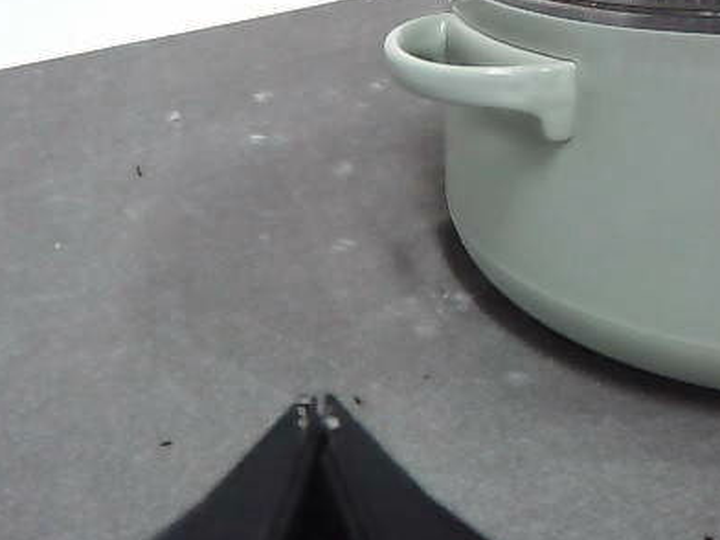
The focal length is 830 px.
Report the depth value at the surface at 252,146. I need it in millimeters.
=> 518 millimeters.
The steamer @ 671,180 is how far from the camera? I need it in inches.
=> 9.4 inches.
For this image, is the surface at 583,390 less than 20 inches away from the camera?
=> Yes.
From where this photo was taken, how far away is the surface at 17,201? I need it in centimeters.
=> 49.0 centimeters.
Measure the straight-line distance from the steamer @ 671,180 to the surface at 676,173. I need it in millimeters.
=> 3 millimeters.
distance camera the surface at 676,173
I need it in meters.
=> 0.238 meters.
